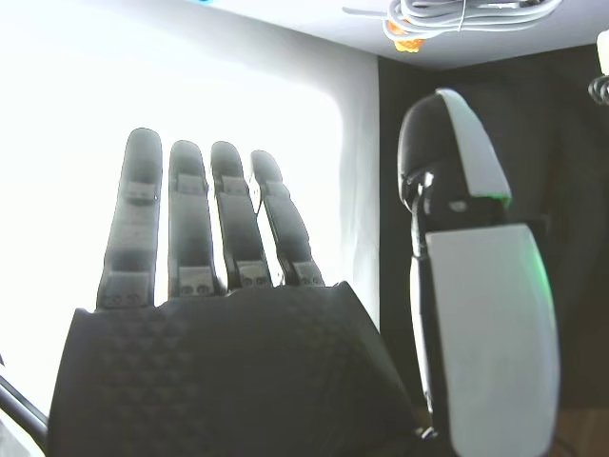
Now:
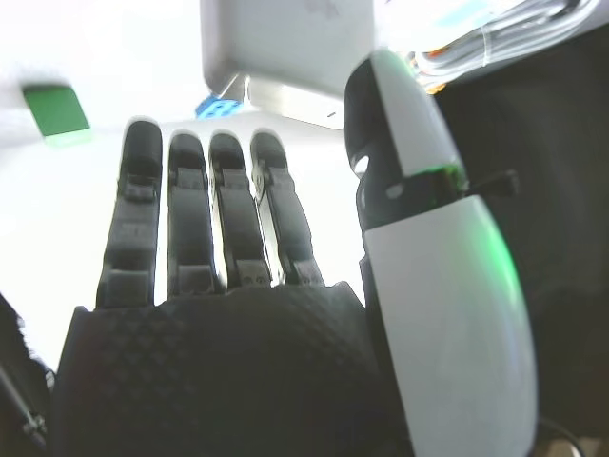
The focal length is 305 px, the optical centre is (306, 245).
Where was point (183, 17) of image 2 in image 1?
out of view
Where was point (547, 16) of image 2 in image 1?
[519, 2]
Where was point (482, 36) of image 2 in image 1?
[463, 3]
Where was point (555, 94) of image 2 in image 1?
[512, 101]
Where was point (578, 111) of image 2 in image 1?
[526, 121]
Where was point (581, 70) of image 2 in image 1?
[539, 85]
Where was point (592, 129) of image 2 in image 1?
[533, 141]
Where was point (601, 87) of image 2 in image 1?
[551, 104]
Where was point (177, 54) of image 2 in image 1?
out of view
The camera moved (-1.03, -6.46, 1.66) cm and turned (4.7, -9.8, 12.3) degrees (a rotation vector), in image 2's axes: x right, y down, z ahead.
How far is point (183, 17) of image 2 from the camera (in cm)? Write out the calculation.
In image 1: out of view, so can't triangulate
Depth by eye ≈ 19.2 cm
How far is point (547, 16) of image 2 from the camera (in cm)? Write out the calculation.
In image 1: (519, 2)
Lens distortion: too large to triangulate
Depth by eye ≈ 26.6 cm
